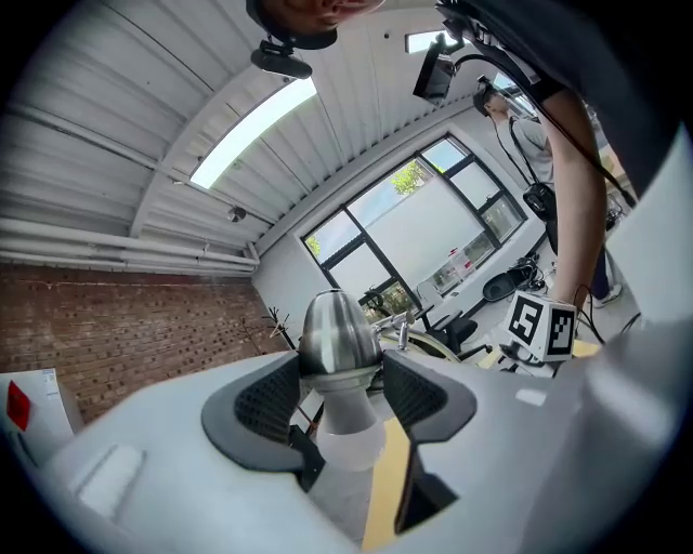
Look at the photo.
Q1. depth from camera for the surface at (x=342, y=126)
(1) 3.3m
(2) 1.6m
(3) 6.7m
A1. (2)

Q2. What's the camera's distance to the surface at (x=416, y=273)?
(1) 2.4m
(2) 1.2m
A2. (1)

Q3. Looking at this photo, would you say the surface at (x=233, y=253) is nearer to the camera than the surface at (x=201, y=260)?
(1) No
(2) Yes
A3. (1)

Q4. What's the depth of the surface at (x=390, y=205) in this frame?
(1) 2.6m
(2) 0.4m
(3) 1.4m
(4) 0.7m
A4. (1)

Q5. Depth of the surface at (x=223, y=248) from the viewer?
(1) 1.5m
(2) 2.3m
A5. (2)

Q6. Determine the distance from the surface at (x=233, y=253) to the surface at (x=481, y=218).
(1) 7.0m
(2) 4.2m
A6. (2)

